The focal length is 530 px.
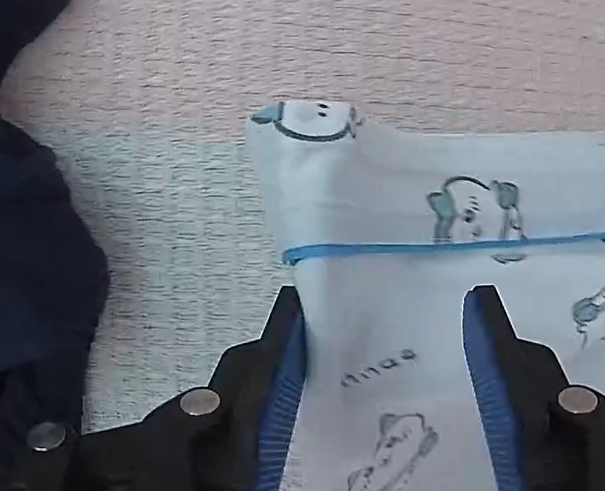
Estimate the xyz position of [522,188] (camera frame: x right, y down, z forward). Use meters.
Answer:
(0.066, -0.016, 0.147)

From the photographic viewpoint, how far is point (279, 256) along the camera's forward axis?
140 millimetres

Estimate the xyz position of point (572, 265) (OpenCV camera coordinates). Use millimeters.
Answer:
(86, 9, 152)

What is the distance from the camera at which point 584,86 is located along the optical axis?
0.465 feet

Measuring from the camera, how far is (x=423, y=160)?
140 millimetres

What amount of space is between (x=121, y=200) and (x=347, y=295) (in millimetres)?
64

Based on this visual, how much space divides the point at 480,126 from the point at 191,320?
0.324ft

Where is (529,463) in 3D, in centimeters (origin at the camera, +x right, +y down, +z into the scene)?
(3.2, 3.4, 6.9)

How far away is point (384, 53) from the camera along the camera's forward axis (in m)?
0.132

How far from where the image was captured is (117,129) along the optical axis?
128mm

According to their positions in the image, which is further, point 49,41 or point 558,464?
point 49,41

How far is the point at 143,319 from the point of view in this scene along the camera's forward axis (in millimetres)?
142

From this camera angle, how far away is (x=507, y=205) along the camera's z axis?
0.480 feet

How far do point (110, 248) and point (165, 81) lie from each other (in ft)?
0.152

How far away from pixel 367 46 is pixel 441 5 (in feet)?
0.081

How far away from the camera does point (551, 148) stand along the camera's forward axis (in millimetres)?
146

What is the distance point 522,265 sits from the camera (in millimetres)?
150

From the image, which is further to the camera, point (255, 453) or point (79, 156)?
point (79, 156)

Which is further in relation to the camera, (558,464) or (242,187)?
(242,187)

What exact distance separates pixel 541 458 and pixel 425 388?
0.077m

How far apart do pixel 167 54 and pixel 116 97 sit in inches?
0.68
